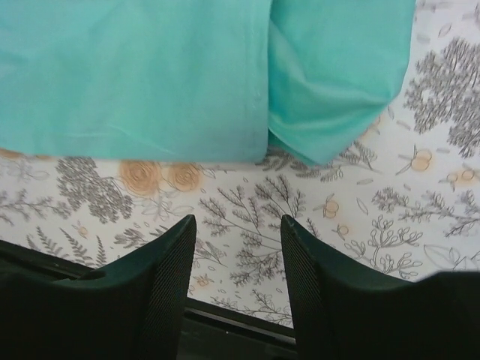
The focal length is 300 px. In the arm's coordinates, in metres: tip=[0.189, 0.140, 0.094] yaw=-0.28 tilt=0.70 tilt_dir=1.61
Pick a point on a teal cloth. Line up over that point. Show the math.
Teal cloth: at (178, 80)
Spot straight below the gripper: (267, 185)
Error right in the picture ≈ -0.059 m
Error up in the picture ≈ 0.077 m
Picture right, in the arm's axes = (cos(yaw), sin(yaw)) = (cos(-0.28), sin(-0.28)) = (0.961, -0.276)
Picture up, in the arm's axes = (-sin(yaw), cos(yaw)) = (0.276, 0.961)
Move = error right × picture right + error up × picture up = -0.059 × (0.961, -0.276) + 0.077 × (0.276, 0.961) = (-0.035, 0.090) m
New position = tip + move = (0.189, 0.140) + (-0.035, 0.090) = (0.154, 0.230) m
Length of the move = √((-0.035)² + 0.090²) = 0.097 m
Lined up before moving (within 0.02 m)? 0.097 ≥ 0.02, so no
